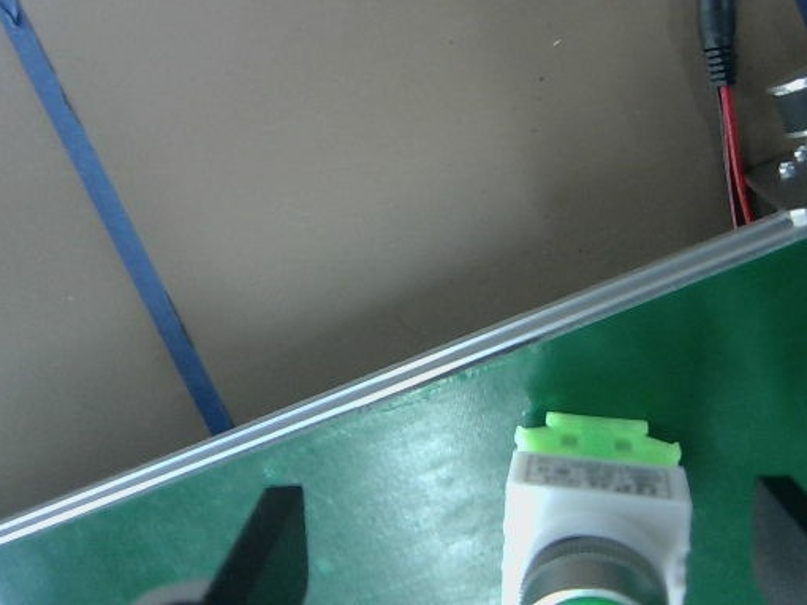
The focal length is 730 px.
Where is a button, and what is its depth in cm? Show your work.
Position in the image: (597, 510)
Opposite edges: (505, 507), (692, 513)
Size in the image = √((692 - 505)² + (513 - 507)²) = 187 px
Real size ≈ 4.6 cm
Distance = focal length · real size / size in the image = 730 · 4.6 / 187 = 18.0 cm
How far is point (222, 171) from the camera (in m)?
0.256
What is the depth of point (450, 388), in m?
0.185
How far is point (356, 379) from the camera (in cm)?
26.1
